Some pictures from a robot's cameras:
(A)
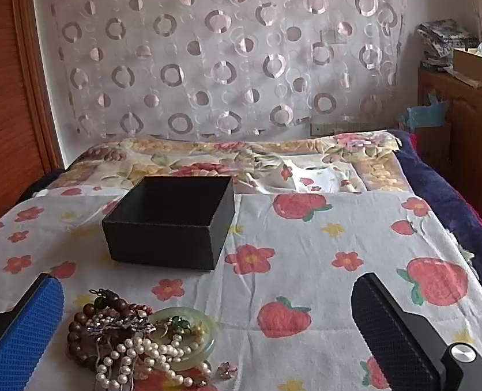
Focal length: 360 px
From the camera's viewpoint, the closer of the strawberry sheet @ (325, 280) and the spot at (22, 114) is the strawberry sheet @ (325, 280).
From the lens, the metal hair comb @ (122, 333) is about 27.7cm away.
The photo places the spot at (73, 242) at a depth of 44.4cm.
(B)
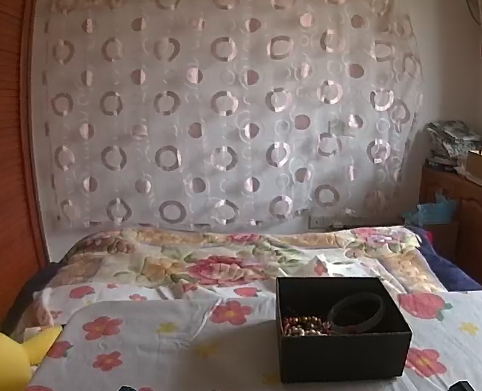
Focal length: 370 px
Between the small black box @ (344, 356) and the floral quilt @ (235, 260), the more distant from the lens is the floral quilt.
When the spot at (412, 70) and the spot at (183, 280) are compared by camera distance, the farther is the spot at (412, 70).
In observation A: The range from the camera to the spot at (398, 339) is 7.8cm.
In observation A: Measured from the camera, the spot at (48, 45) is 199.3cm away.
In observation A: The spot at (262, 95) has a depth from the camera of 215.5cm.
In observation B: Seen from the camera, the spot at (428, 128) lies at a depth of 217.3cm.
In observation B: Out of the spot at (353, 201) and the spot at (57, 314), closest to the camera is the spot at (57, 314).
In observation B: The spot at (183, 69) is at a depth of 203.0cm.
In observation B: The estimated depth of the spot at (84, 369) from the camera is 34.8cm.
